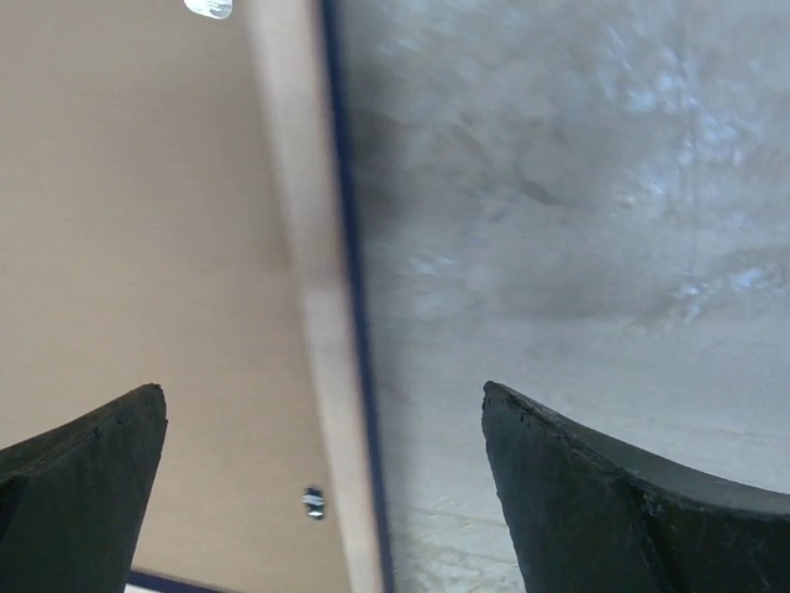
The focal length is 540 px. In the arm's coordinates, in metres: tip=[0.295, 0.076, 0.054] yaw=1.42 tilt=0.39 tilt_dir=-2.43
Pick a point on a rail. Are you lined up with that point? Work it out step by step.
Rail: at (295, 162)
Where the gripper would land: (359, 315)
Error right in the picture ≈ -0.021 m
Error up in the picture ≈ 0.051 m
Picture right, in the arm's axes = (cos(yaw), sin(yaw)) = (cos(1.42), sin(1.42)) = (0.150, 0.989)
Picture up, in the arm's axes = (-sin(yaw), cos(yaw)) = (-0.989, 0.150)
Move = error right * picture right + error up * picture up = -0.021 * (0.150, 0.989) + 0.051 * (-0.989, 0.150) = (-0.054, -0.013) m
New position = tip + move = (0.295, 0.076) + (-0.054, -0.013) = (0.241, 0.063) m
Length of the move = sqrt((-0.054)^2 + (-0.013)^2) = 0.056 m
Lined up (within 0.02 m)? 0.056 >= 0.02, so no
